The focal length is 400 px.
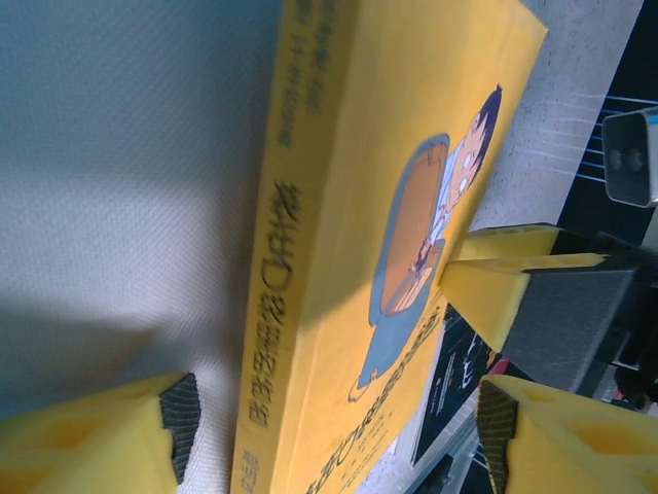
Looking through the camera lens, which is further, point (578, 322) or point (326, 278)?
point (578, 322)

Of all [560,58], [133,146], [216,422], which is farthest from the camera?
[560,58]

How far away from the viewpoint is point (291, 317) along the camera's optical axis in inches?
3.45

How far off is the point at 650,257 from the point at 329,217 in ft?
0.491

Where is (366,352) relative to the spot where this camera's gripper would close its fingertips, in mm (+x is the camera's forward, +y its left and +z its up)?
(39, -11, -1)

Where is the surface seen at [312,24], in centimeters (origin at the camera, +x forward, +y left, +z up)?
(6.4, 0.3, 3.6)

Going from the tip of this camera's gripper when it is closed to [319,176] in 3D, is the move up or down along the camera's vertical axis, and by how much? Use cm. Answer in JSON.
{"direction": "up", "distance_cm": 4.7}

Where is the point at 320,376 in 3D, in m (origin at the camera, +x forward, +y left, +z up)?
(0.107, 0.002, -0.035)

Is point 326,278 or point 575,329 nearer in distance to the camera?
point 326,278

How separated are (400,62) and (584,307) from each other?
0.125 metres

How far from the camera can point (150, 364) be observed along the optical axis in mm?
105

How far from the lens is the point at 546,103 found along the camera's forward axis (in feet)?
1.035

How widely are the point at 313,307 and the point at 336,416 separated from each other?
62mm

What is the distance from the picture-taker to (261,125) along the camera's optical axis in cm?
10.4

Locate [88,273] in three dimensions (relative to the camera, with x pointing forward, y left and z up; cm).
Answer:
(8.4, 5.1, -0.6)

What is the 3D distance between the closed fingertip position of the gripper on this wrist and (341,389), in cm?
3.5

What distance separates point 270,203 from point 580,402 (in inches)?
2.73

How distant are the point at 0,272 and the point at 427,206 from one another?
0.106 metres

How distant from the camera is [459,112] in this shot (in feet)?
0.378

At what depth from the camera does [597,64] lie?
408mm

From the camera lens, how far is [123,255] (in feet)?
0.291

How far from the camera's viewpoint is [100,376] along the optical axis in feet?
0.312

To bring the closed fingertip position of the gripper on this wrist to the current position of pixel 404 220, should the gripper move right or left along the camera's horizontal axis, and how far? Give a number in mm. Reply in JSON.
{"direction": "right", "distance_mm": 20}

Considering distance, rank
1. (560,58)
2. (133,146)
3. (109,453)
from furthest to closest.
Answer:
(560,58)
(133,146)
(109,453)

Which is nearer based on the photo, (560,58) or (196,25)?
(196,25)

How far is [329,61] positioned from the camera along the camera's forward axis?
66 mm

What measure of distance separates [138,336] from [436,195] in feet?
0.310
